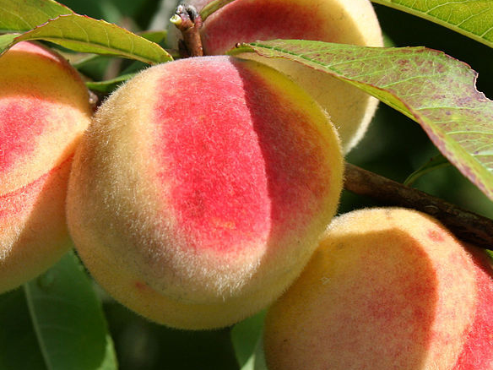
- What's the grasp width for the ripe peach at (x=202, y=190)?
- Around 0.063 metres.
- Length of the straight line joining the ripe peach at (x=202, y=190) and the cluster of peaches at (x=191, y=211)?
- Around 0.005 metres.
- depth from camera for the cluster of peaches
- Around 0.285 metres.
